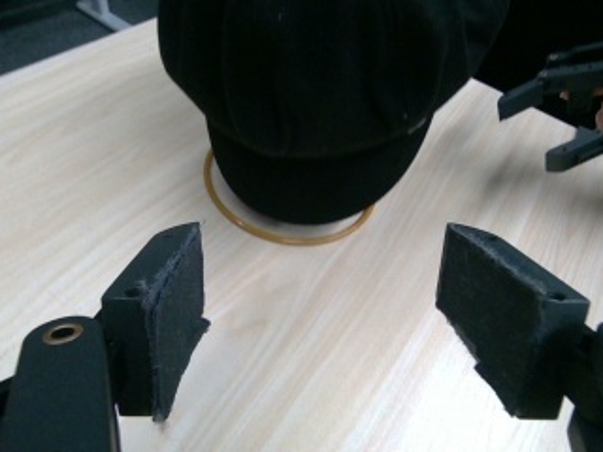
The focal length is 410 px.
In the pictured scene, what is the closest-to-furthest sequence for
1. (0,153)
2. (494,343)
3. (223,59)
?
(494,343) → (223,59) → (0,153)

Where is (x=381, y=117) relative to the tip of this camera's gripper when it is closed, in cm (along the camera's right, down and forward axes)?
(3.8, -6.7, 11.3)

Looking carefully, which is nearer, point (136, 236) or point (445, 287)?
point (445, 287)

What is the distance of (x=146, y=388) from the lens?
0.07 metres

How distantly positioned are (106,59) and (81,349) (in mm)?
481

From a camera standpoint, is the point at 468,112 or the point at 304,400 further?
the point at 468,112

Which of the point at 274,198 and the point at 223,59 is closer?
the point at 223,59

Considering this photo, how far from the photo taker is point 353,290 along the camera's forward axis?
1.048ft

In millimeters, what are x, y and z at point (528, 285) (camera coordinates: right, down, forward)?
(40, 10, 73)

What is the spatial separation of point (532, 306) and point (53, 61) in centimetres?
51.4

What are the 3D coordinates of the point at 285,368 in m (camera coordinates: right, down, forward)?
(-0.011, 0.095, 0.272)

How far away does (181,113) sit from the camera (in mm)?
413

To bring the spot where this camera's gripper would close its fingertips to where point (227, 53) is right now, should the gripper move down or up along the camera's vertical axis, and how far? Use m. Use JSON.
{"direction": "up", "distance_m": 0.093}

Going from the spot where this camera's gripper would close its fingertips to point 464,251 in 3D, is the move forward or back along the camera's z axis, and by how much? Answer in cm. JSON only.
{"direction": "back", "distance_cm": 2.2}

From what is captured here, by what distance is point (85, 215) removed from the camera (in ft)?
1.03

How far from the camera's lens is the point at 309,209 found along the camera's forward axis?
29.5 centimetres

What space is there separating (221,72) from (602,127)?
0.35m

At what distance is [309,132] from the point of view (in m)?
0.23

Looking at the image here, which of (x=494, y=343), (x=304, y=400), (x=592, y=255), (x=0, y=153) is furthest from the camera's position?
(x=592, y=255)

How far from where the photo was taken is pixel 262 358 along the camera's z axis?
273mm

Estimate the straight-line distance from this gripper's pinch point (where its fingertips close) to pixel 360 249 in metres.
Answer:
0.24

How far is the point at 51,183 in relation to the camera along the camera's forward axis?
0.33 m

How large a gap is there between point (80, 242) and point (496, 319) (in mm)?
300

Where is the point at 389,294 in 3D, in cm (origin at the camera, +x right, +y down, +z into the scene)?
(6.8, 5.4, 32.3)

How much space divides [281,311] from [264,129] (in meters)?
0.14

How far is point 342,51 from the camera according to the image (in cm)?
19.4

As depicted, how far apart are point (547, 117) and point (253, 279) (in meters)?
0.45
